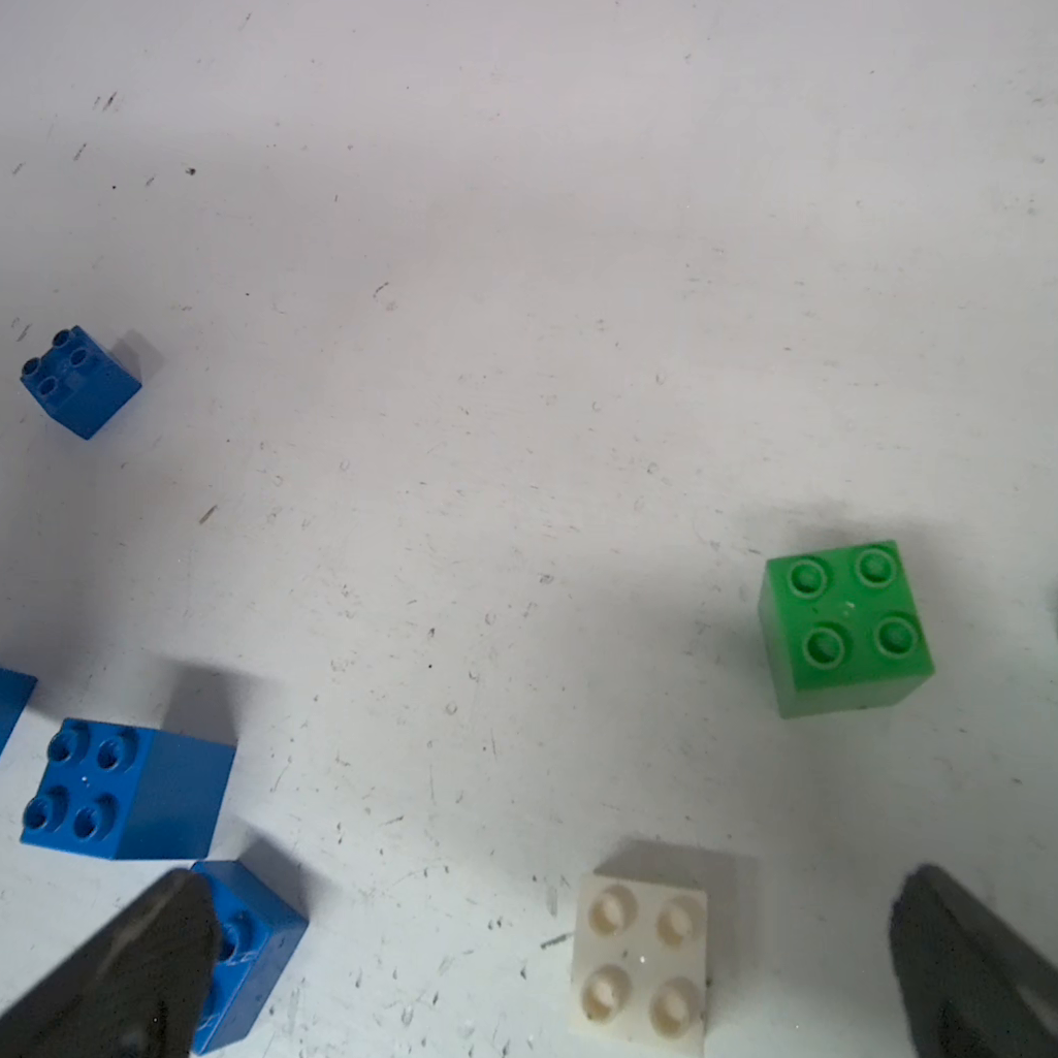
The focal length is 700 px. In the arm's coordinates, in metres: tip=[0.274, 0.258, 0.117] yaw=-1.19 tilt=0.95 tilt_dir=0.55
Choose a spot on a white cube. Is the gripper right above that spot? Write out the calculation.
White cube: pixel (646, 959)
Going straight down, the gripper lands at: (637, 897)
Offset right in the image ≈ 0.002 m
Offset up in the image ≈ -0.012 m
Image right, in the arm's axes = (cos(yaw), sin(yaw)) = (cos(-1.19), sin(-1.19)) = (0.372, -0.928)
Image up, in the arm's axes = (-sin(yaw), cos(yaw)) = (0.928, 0.372)
Move = offset right × image right + offset up × image up = 0.002 × (0.372, -0.928) + (-0.012) × (0.928, 0.372) = (-0.010, -0.006) m
Target = tip + move = (0.274, 0.258) + (-0.010, -0.006) = (0.264, 0.252) m
Distance to move = √((-0.010)² + (-0.006)²) = 0.012 m
Lined up (within 0.02 m)? 0.012 < 0.02, so yes
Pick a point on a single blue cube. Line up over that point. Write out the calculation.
Single blue cube: pixel (82, 381)
Going straight down, the gripper lands at: (637, 897)
Offset right in the image ≈ -0.219 m
Offset up in the image ≈ 0.172 m
Image right, in the arm's axes = (cos(yaw), sin(yaw)) = (cos(-1.19), sin(-1.19)) = (0.372, -0.928)
Image up, in the arm's axes = (-sin(yaw), cos(yaw)) = (0.928, 0.372)
Move = offset right × image right + offset up × image up = -0.219 × (0.372, -0.928) + 0.172 × (0.928, 0.372) = (0.078, 0.267) m
Target = tip + move = (0.274, 0.258) + (0.078, 0.267) = (0.352, 0.525) m
Distance to move = √(0.078² + 0.267²) = 0.278 m
Already lined up (within 0.02 m)? 0.278 ≥ 0.02, so no
